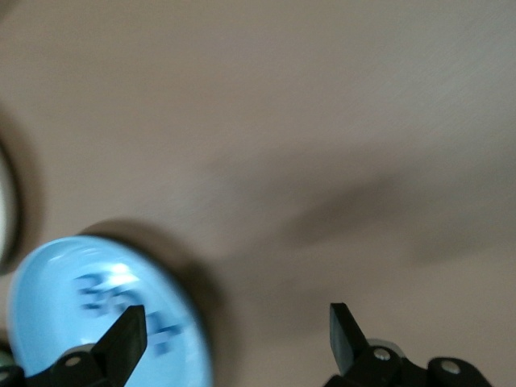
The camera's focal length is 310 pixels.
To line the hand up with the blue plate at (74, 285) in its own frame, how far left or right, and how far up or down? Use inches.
Left 5.9 inches, down 1.3 inches.

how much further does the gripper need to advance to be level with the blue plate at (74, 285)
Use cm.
10.6 centimeters.

